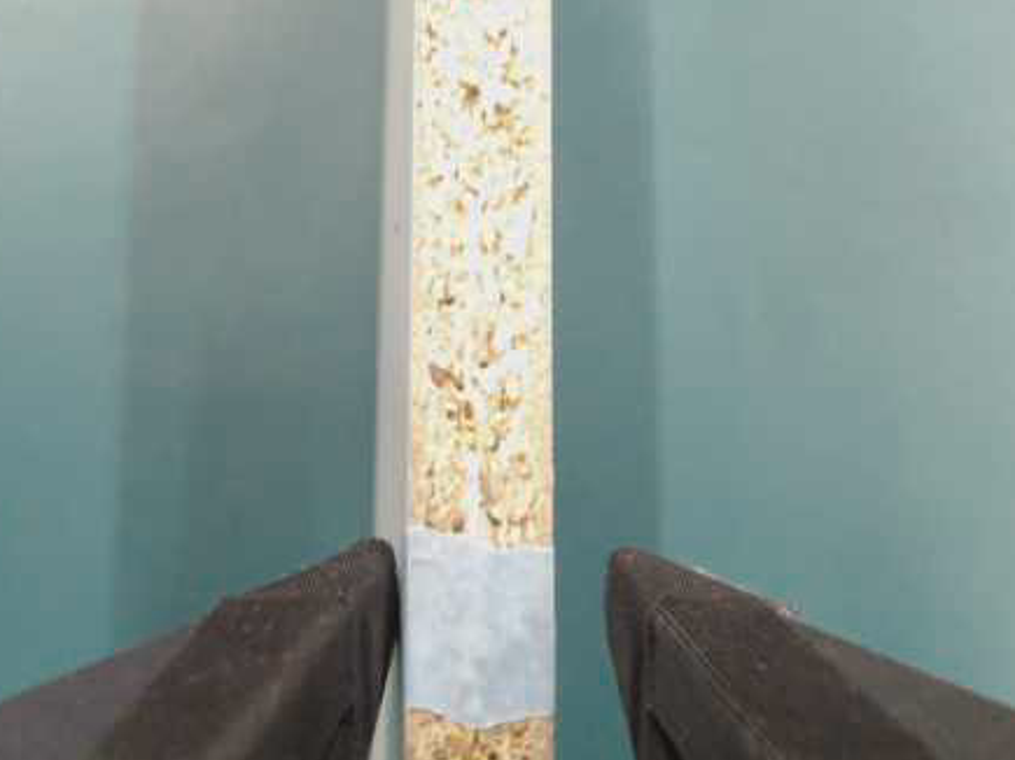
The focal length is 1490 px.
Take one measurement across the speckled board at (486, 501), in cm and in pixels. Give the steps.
Actual span: about 1.4 cm
Edge pixels: (411, 501), (551, 501)
Apparent span = 551 - 411 = 140 px
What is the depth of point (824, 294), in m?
0.206
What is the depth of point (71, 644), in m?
0.194
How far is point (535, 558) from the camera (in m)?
0.149
